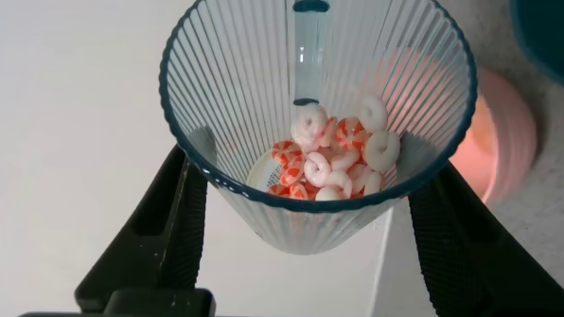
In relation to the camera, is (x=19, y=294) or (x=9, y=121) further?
(x=19, y=294)

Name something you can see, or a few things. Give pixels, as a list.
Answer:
- translucent ribbed blue-green cup (311, 111)

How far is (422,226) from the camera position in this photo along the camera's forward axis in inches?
4.02

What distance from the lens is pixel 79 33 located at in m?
0.403

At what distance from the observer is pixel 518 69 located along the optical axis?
0.913 ft

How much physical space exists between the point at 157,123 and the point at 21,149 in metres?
0.207

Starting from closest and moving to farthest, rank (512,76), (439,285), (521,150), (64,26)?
(439,285) < (521,150) < (512,76) < (64,26)

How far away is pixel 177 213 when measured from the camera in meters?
0.082

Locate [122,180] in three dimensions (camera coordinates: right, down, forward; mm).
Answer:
(-259, 35, 491)

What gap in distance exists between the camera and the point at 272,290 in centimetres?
64.4

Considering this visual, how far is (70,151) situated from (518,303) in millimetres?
548

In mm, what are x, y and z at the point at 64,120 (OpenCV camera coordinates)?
(-321, -56, 443)

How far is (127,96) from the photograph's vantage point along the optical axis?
44.2cm

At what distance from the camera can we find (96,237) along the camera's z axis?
0.527 meters

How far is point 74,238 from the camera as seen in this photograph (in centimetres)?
52.2

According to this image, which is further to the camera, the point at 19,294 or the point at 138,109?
the point at 19,294

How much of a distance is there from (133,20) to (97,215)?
321 millimetres

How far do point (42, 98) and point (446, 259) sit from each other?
20.90 inches
